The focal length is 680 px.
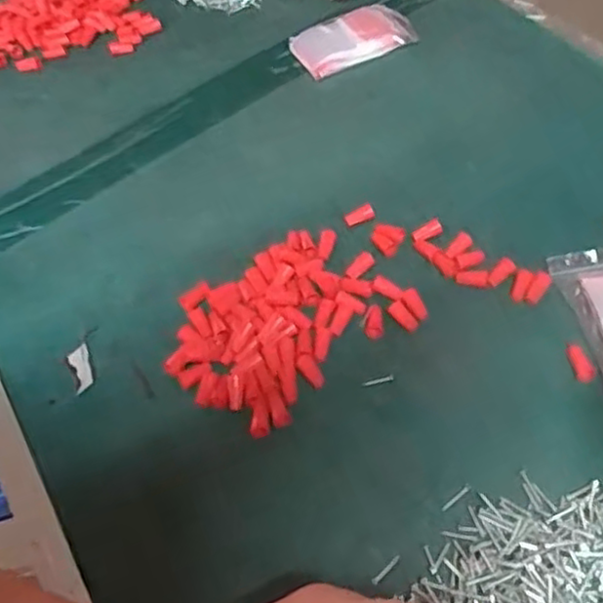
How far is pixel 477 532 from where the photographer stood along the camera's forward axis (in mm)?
361

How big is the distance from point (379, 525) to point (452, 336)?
0.134m

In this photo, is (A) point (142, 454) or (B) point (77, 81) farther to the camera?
(B) point (77, 81)

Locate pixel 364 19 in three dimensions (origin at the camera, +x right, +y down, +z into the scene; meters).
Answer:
(0.062, -0.278, 0.664)

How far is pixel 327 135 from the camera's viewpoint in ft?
1.946

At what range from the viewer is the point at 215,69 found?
68.3 centimetres

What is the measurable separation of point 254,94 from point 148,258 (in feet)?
0.694

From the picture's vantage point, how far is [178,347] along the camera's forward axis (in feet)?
1.525

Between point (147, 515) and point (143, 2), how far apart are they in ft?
1.923

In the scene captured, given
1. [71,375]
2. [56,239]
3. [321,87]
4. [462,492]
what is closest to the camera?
[462,492]

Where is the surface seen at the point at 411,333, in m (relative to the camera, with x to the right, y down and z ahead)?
(0.074, 0.021, 0.449)

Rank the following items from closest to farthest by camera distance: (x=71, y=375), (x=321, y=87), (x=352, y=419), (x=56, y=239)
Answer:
(x=352, y=419)
(x=71, y=375)
(x=56, y=239)
(x=321, y=87)

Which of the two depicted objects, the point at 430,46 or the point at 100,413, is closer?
the point at 100,413

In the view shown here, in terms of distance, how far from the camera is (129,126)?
630mm

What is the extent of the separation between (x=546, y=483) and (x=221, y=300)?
0.807ft

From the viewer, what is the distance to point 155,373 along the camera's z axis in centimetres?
45.6

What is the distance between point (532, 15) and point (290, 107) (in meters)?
0.275

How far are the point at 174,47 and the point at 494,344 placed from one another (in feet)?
1.599

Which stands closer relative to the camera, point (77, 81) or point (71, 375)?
point (71, 375)

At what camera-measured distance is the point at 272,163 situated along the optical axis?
1.909 ft

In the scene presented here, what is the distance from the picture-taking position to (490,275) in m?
0.462

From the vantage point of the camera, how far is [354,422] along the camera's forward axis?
16.45 inches

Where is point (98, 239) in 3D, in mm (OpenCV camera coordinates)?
(-159, -49, 552)
